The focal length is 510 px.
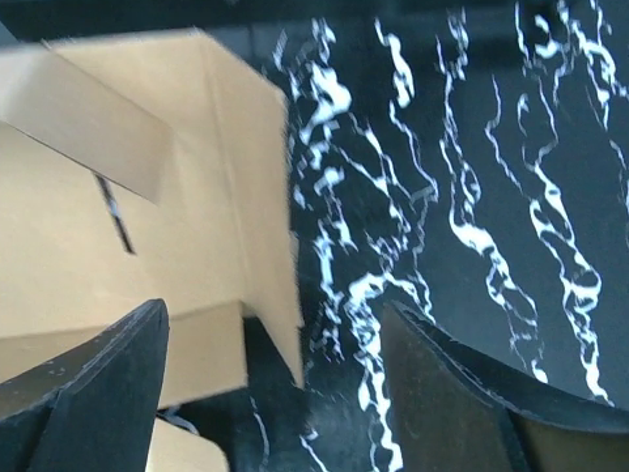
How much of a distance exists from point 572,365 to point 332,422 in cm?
15.8

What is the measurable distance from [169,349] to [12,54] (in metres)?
0.18

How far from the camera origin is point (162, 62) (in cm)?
20.6

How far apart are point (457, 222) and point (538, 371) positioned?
10.8 cm

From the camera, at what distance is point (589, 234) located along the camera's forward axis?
0.35 meters

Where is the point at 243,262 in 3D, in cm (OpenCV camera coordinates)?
(-4.1, 1.5, 29.2)

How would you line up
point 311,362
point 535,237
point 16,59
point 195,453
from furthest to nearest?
1. point 535,237
2. point 311,362
3. point 195,453
4. point 16,59

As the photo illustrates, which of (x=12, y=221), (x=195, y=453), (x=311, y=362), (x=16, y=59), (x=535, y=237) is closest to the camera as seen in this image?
(x=16, y=59)

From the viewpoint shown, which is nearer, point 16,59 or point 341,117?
point 16,59

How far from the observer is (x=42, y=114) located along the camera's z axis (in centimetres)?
17.1

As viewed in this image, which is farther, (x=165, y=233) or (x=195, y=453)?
(x=195, y=453)

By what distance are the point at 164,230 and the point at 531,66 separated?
28.4cm

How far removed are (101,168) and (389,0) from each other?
0.24 meters

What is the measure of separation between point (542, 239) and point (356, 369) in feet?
0.50

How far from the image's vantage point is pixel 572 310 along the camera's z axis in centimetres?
34.3

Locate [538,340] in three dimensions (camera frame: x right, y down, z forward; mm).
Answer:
(144, 68, 338)

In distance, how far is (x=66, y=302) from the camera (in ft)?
0.99

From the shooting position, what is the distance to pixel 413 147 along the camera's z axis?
35.9 cm

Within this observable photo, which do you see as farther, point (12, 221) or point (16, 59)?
point (12, 221)

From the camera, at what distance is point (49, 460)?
70 mm

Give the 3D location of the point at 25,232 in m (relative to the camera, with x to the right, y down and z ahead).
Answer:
(-0.155, -0.002, 0.263)

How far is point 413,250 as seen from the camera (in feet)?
1.13

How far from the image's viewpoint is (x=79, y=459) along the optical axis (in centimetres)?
8.0
